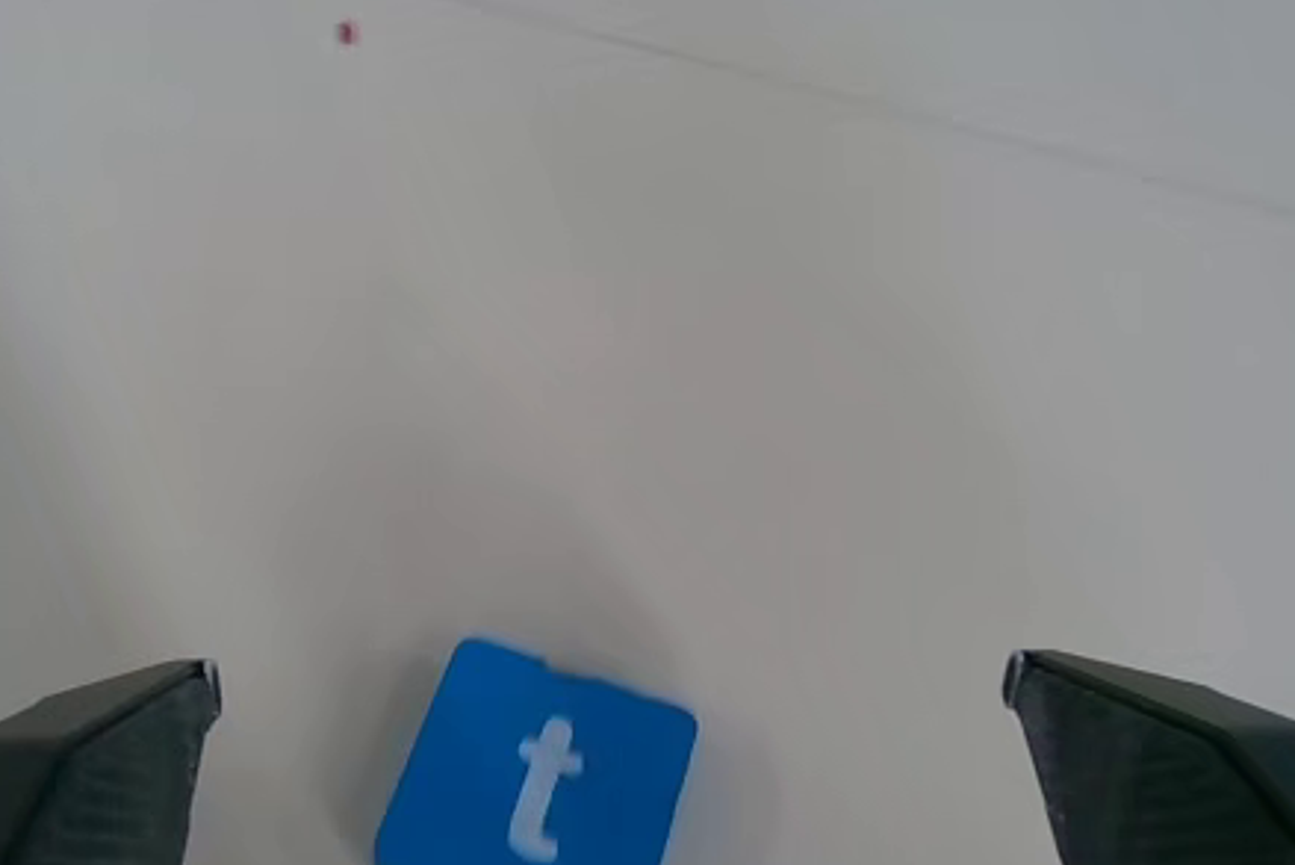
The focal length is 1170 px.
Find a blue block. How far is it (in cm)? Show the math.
Pixel: (526, 825)
Edge pixels: (412, 755), (665, 843)
Size in the image = √((665 - 412)² + (843 - 755)²) = 268 px
Physical size ≈ 3.1 cm
Distance from the camera = focal length × physical size / size in the image = 1170 × 3.1 / 268 = 13.5 cm
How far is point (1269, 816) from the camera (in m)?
0.068
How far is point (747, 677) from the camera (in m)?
0.160
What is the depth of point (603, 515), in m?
0.173
